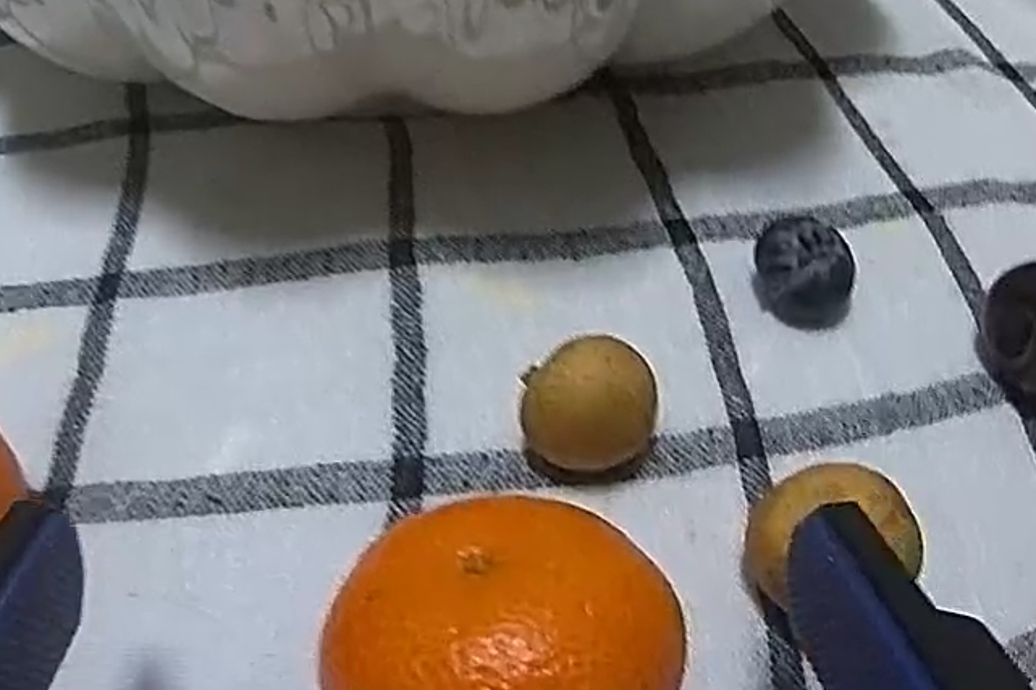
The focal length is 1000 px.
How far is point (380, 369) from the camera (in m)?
0.184
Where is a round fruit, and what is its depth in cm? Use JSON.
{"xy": [503, 650], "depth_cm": 10.6}
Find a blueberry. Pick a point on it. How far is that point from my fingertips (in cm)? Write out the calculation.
Where the fingertips would meet: pixel (431, 503), depth ≈ 13.1 cm
Blueberry: pixel (808, 270), depth ≈ 18.2 cm
Ahead = object depth - fingertip depth = 18.2 - 13.1 = 5.1 cm
Right of the fingertips ≈ 7.3 cm
Down from the fingertips ≈ -3.0 cm
Distance = sqrt(ahead^2 + right^2 + down^2) = sqrt(5.1^2 + 7.3^2 + (-3.0)^2) = 9.4 cm
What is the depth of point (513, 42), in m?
0.179
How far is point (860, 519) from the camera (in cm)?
10.0
